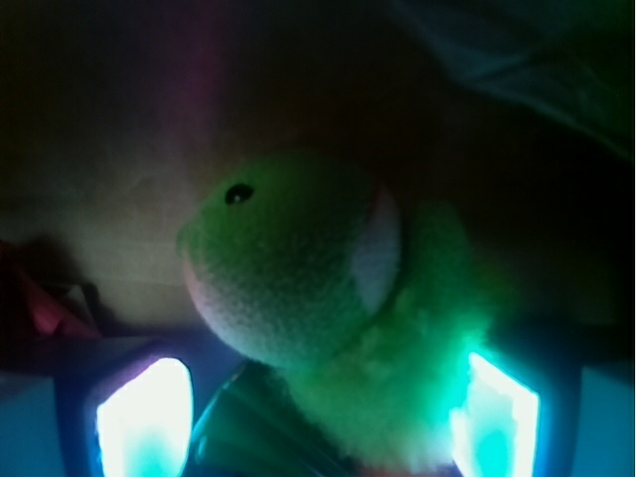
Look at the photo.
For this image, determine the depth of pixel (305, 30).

Approximately 6.0 cm.

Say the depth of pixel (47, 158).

Approximately 7.1 cm.

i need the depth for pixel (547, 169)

Approximately 6.3 cm.

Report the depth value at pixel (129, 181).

Approximately 7.2 cm.

